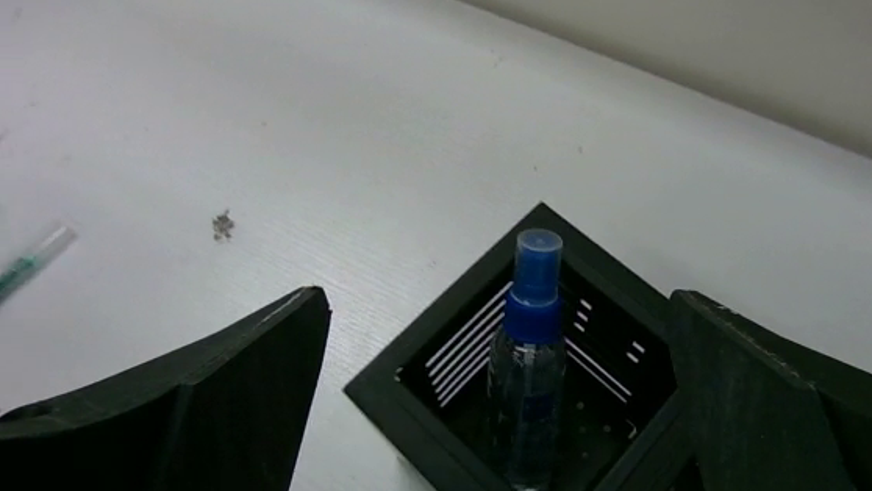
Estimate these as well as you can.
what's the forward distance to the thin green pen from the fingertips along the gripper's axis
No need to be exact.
149 mm
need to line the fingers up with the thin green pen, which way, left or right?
left
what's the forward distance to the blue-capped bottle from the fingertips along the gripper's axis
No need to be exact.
37 mm
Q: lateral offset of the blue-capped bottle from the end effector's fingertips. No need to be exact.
right by 13 mm
